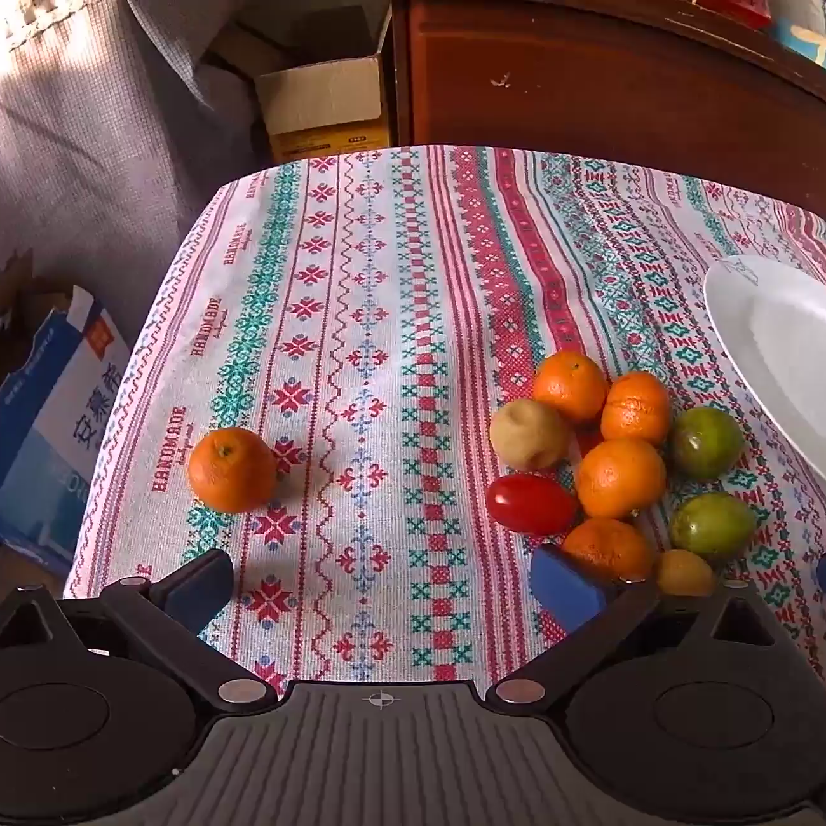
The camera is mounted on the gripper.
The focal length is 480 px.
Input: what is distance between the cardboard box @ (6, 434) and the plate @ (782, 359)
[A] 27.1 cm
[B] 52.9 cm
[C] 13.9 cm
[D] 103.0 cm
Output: B
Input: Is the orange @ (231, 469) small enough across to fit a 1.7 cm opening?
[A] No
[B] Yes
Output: A
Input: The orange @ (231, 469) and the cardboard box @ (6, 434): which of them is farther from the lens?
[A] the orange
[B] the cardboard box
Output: B
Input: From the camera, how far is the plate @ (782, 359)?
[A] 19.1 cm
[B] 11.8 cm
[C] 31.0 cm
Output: A
